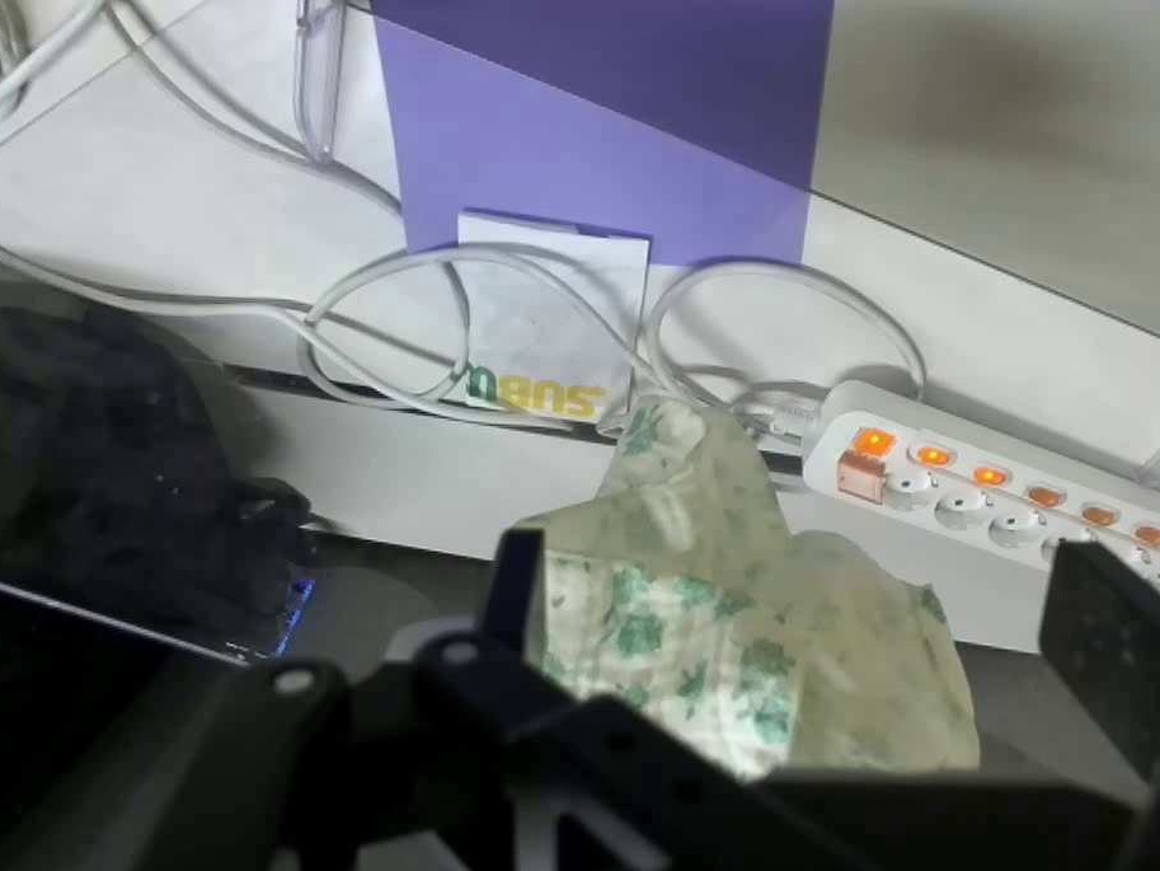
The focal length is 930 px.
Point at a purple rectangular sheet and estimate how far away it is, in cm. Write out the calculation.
Pixel: (624, 122)
Edge pixels: (394, 131), (816, 131)
Size in pixels = 816 - 394 = 422 px
Real size: about 25.7 cm
Distance = focal length * real size / size in pixels = 930 * 25.7 / 422 = 56.6 cm
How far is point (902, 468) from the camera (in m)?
0.638
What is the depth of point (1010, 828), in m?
0.089
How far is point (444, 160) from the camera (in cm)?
58.6
